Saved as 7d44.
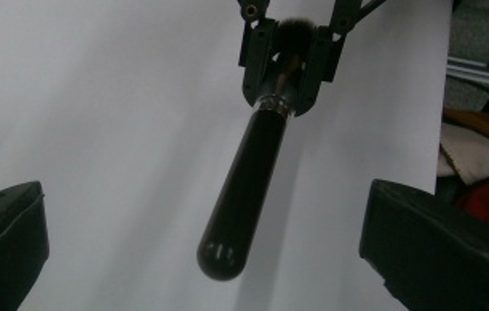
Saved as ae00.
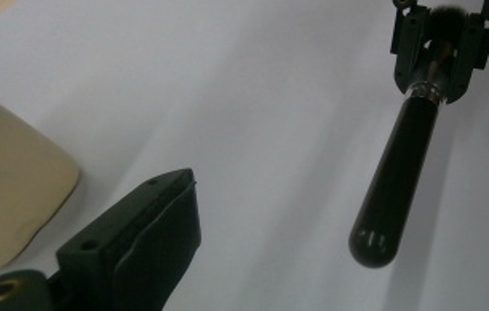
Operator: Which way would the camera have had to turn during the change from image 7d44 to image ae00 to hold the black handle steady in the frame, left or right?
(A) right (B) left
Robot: A
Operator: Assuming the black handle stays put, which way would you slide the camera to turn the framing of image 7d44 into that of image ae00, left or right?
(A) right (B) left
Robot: B
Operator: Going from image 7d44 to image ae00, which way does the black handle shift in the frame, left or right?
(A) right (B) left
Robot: A
